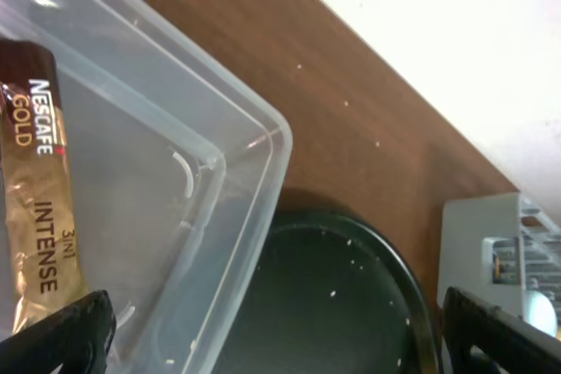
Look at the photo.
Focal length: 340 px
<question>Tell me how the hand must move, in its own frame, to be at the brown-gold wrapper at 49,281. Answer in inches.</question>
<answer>Left: 5.3 inches, down: 2.4 inches and forward: 3.1 inches</answer>
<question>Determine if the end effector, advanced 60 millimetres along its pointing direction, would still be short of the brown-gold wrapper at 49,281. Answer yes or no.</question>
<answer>Yes</answer>
